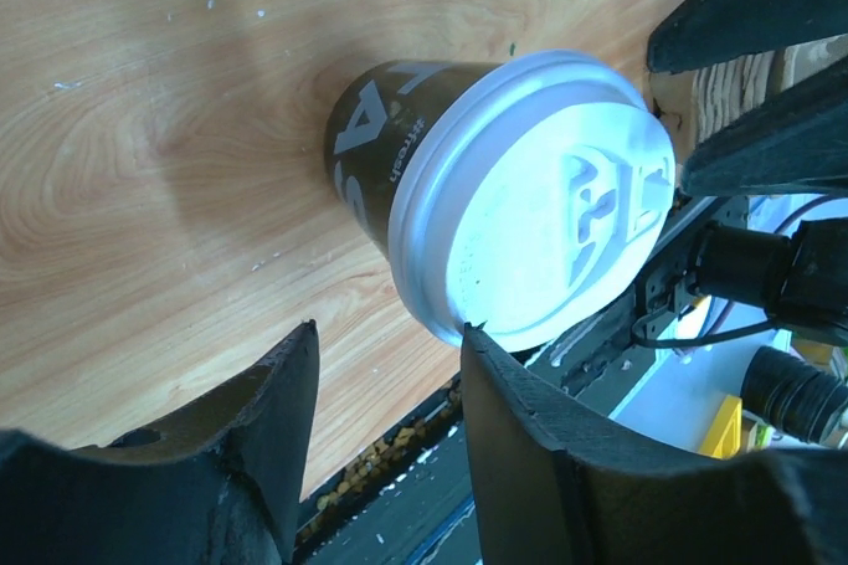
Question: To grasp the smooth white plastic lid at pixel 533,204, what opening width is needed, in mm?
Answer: Approximately 87 millimeters.

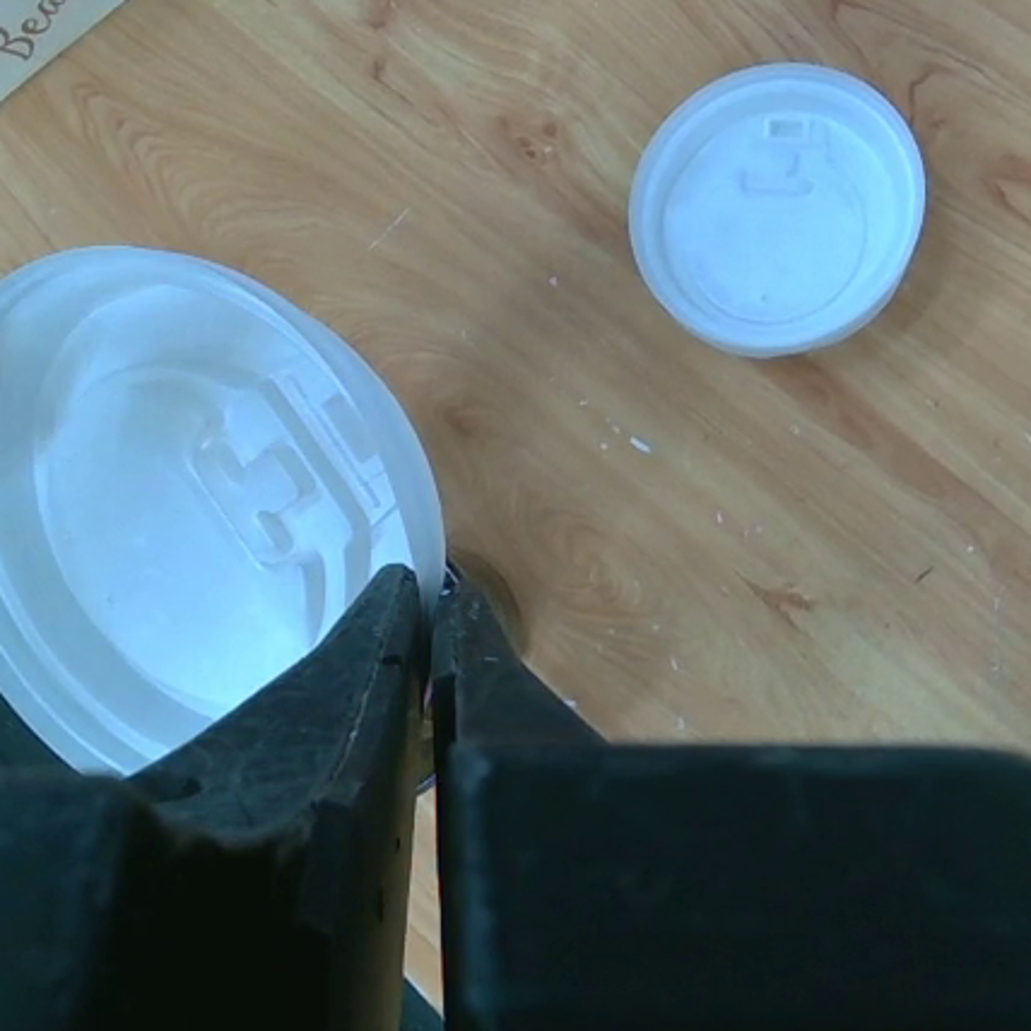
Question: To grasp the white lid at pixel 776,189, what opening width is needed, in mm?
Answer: Approximately 92 millimeters.

